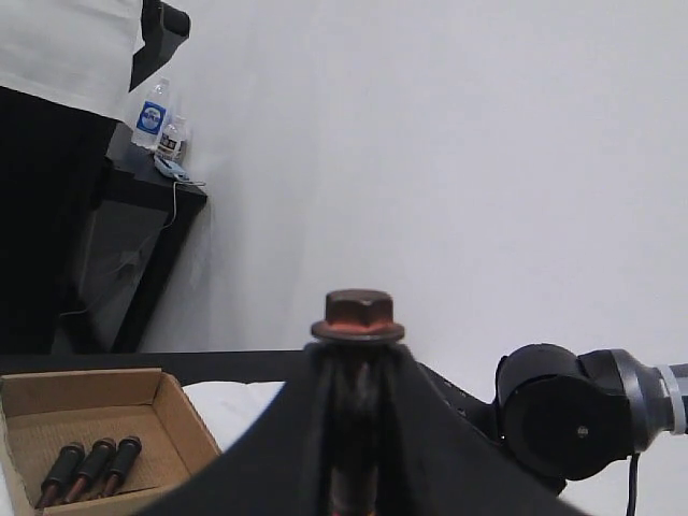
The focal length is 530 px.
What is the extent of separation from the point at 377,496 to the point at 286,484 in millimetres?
47

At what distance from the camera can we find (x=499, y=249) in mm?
809

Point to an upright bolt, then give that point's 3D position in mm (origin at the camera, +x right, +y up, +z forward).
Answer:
(357, 314), at (2, -15, 103)

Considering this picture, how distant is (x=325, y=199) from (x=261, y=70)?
43.3cm

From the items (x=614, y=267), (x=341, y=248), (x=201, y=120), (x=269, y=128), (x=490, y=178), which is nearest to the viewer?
(x=614, y=267)

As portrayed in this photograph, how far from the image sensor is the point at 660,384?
0.976 ft

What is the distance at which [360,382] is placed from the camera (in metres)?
0.103

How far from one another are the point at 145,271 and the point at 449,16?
1.124 meters

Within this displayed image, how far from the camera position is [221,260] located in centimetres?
137.6

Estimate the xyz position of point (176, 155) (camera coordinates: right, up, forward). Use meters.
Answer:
(-0.501, 0.237, 1.586)

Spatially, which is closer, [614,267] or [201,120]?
[614,267]

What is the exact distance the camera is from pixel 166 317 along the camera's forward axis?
1.570m

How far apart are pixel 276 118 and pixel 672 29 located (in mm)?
818

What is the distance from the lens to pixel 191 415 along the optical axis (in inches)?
20.66

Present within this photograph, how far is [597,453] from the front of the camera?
29.5 centimetres

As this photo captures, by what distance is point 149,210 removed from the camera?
1427mm

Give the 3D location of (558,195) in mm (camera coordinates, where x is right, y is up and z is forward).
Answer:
(299, 56, 748)
